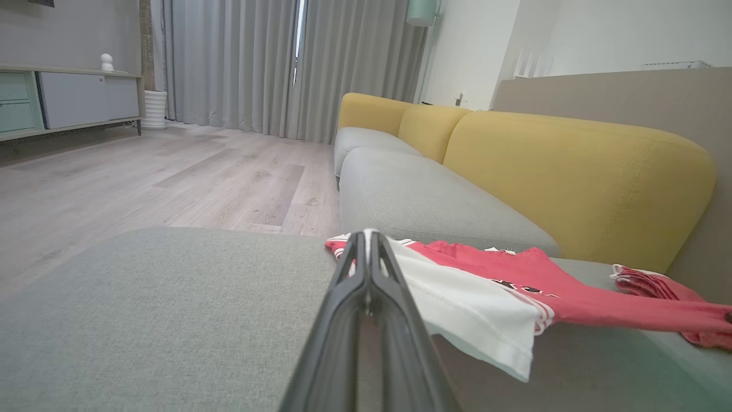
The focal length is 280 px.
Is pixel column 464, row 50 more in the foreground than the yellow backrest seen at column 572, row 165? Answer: no
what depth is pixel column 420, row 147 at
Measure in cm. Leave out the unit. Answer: 210.3
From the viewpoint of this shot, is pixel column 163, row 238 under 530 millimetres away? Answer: yes
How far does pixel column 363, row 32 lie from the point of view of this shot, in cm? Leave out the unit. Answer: 327.1
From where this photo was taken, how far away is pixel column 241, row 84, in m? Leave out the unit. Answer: 3.324
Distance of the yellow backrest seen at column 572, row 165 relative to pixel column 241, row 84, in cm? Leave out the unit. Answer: 358.1
